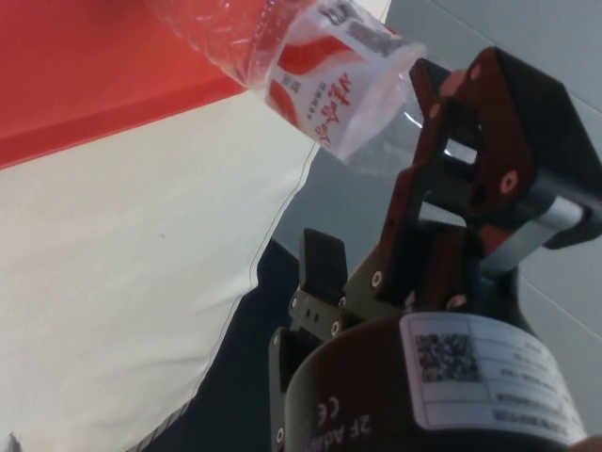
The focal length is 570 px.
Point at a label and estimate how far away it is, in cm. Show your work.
Position in the image: (337, 51)
Edge pixels: (288, 122), (374, 19)
Apparent size = sqrt((374 - 288)^2 + (122 - 19)^2) = 134 px
True size: about 6.3 cm
Depth = focal length * true size / apparent size = 570 * 6.3 / 134 = 26.8 cm
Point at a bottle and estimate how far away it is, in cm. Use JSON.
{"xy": [321, 60], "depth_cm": 26.4}
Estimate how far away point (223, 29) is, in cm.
28.8
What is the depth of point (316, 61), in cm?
26.5
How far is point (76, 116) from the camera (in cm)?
35.5
